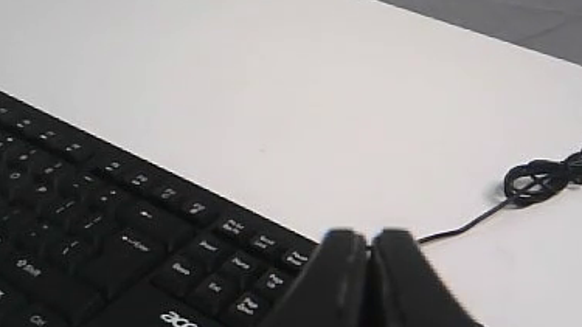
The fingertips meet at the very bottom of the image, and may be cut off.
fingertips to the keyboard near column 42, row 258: 27.3 centimeters
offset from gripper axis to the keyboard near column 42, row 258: 14.2 centimeters to the left; 11.1 centimeters down
